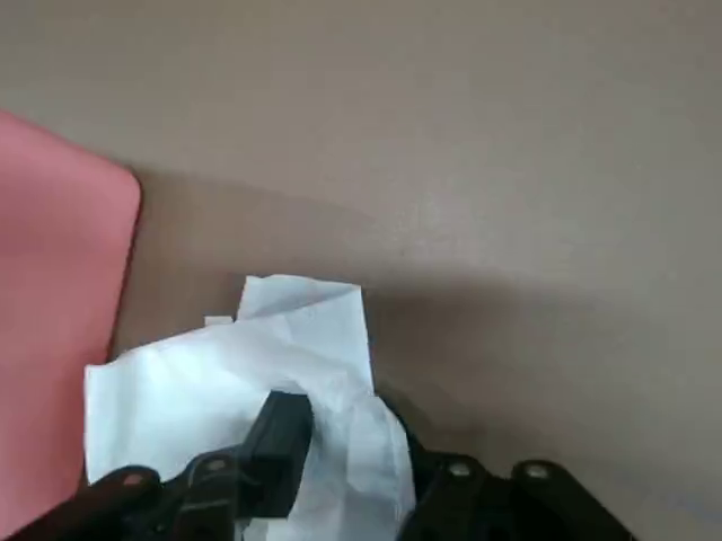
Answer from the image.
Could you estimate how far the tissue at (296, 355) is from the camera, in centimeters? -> That's 14.9 cm.
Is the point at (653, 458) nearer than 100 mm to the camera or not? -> Nope
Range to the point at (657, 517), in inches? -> Depth: 5.9 in.
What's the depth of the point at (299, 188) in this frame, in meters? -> 0.170 m.
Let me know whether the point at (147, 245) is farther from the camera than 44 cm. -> Nope
